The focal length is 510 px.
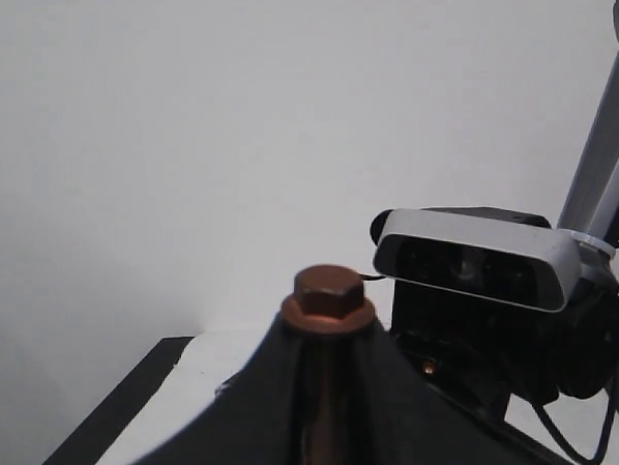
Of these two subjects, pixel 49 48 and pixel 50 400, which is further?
pixel 50 400

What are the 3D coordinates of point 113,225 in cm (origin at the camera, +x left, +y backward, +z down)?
(31.3, -82.4, -1.2)

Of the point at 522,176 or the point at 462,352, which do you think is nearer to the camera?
the point at 462,352

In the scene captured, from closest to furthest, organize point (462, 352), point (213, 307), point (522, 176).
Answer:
point (462, 352) < point (522, 176) < point (213, 307)

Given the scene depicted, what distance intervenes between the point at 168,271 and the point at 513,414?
546 mm

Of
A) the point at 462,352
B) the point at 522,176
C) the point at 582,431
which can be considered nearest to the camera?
the point at 462,352

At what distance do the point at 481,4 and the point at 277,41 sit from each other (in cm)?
25.7

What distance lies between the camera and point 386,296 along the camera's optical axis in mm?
816

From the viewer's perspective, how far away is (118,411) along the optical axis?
718mm

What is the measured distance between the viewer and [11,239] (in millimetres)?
863

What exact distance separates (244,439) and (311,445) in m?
0.051

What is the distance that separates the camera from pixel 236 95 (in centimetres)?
70.3

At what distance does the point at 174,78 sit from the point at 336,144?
24.4cm

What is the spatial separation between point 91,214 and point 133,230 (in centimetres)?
6.9

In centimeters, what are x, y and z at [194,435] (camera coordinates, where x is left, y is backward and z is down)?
(1.5, -7.0, 2.7)

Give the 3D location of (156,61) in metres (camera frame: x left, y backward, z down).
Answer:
(0.211, -0.701, -0.236)

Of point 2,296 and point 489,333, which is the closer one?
point 489,333

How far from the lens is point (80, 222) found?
2.727 feet

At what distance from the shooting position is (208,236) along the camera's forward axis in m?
0.805

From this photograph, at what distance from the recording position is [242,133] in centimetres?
72.5

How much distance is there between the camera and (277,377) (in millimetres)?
87

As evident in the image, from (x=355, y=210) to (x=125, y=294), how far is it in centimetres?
42.2

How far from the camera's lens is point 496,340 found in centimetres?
25.1
